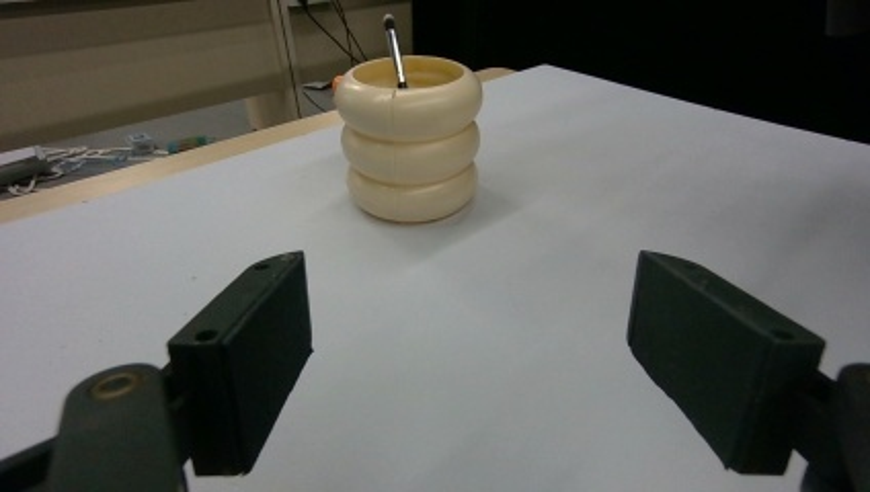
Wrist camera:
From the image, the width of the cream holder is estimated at 3.8 in.
